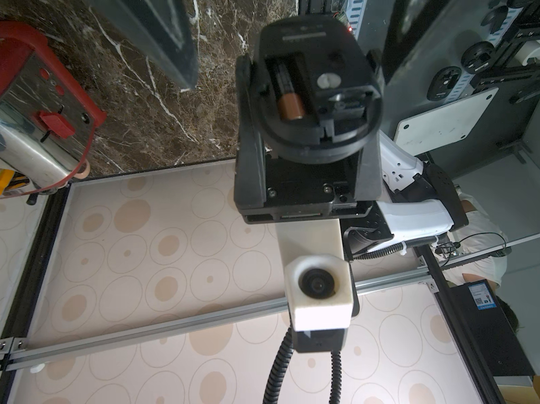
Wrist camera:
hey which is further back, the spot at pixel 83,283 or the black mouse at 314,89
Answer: the spot at pixel 83,283
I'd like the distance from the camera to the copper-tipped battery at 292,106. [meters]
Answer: 0.099 metres
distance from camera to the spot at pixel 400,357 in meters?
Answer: 0.499 metres
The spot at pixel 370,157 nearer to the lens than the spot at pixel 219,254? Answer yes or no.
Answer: yes
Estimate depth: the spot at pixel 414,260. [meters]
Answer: 0.594 metres
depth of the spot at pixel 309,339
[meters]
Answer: 0.120 metres
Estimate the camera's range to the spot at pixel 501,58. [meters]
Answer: 0.536 metres
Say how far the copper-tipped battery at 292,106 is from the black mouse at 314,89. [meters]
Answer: 0.011 metres
